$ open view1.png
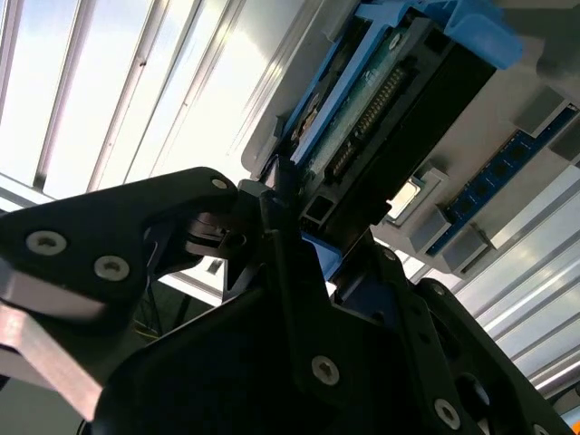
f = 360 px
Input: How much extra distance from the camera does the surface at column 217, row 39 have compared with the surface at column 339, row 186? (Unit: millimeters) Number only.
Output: 115
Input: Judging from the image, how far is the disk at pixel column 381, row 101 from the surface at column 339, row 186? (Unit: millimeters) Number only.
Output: 29
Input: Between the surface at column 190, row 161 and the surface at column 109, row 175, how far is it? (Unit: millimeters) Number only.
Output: 70
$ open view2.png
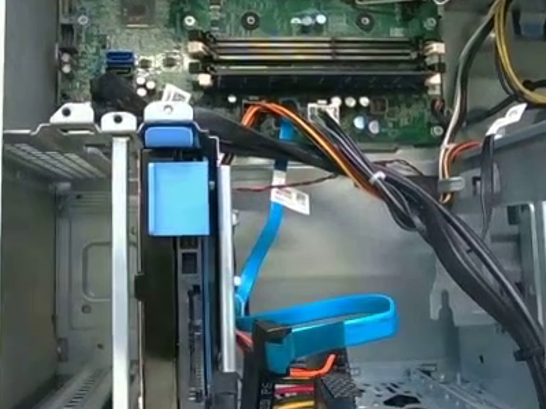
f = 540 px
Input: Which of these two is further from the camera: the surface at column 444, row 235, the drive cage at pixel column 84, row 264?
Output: drive cage at pixel column 84, row 264
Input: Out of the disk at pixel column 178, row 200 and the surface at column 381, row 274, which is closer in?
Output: disk at pixel column 178, row 200
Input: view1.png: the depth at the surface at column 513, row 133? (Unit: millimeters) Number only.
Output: 245
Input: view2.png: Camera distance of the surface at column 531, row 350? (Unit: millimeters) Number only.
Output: 229
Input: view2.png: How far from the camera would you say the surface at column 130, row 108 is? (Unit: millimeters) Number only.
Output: 273
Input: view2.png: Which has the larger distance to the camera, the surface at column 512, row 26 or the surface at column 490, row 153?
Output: surface at column 512, row 26
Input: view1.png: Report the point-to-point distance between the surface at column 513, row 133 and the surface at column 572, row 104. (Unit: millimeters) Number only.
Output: 35
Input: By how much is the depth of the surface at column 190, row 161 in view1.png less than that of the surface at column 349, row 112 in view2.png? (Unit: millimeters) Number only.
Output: 66
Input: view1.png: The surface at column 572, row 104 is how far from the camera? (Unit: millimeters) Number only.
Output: 218
